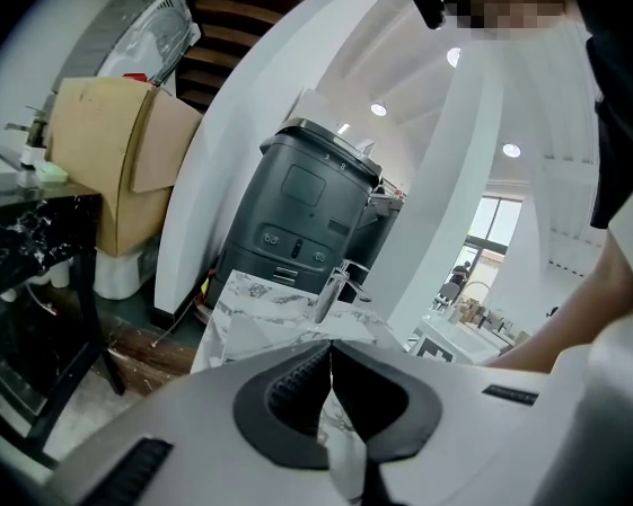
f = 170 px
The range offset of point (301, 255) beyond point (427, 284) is 16.8 cm.
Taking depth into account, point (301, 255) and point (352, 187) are 37.6 cm apart.
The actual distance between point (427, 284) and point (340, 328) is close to 39.9 cm.
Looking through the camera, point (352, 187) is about 72.2 cm away.
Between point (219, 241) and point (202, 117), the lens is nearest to point (202, 117).
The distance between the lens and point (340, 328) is 41.5 cm.
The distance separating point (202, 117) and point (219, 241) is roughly 81.9 cm.
